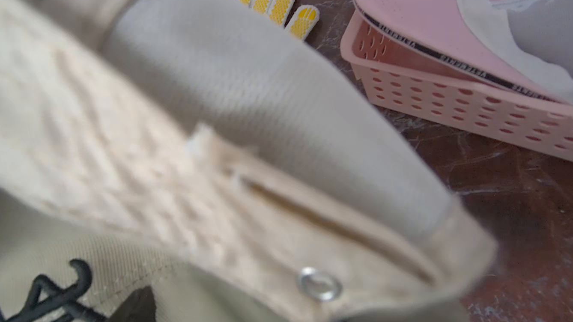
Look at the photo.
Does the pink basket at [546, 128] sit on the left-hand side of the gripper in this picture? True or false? False
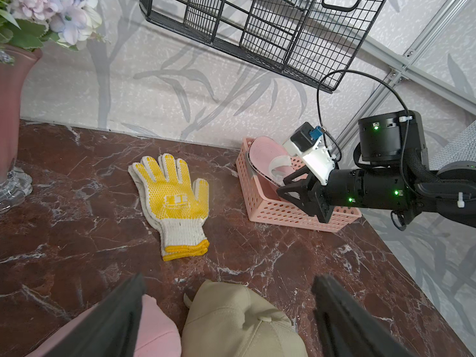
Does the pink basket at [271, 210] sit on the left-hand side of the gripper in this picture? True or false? False
